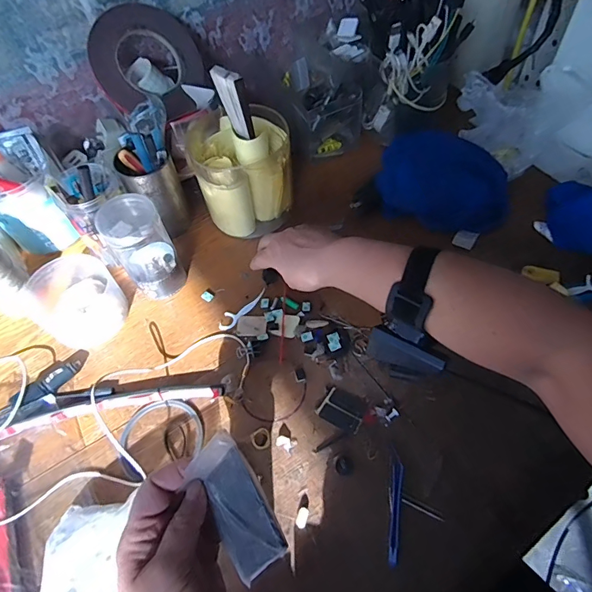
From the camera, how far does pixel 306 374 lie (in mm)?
461

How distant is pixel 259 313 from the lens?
1.656 ft

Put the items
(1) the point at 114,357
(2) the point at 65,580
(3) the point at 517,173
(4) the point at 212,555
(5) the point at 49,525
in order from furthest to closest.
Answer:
(3) the point at 517,173
(1) the point at 114,357
(5) the point at 49,525
(2) the point at 65,580
(4) the point at 212,555

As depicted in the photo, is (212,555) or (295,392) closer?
(212,555)

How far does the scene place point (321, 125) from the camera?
0.597 meters

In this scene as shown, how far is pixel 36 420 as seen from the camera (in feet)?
1.450

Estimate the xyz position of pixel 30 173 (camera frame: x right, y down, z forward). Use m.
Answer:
(-0.345, -0.159, 0.541)

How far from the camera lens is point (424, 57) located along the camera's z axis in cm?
53.9

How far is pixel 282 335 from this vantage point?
1.591 feet

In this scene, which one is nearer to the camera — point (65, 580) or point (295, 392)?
point (65, 580)

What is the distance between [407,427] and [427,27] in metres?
0.470

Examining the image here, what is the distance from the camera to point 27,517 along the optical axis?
40.3 cm

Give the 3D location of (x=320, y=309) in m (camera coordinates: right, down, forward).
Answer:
(0.030, 0.016, 0.508)

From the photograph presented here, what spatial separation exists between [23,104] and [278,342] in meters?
0.441

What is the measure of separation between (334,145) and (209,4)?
0.843 feet

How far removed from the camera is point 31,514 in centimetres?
40.5

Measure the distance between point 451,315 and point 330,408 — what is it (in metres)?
0.176

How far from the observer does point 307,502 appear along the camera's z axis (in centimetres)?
39.1

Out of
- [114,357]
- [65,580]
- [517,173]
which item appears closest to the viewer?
[65,580]

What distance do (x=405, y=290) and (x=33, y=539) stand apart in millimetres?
411

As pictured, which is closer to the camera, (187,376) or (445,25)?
(187,376)

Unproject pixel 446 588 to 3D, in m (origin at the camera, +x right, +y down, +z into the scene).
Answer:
(0.122, 0.237, 0.338)

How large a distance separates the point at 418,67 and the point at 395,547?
55.5 centimetres
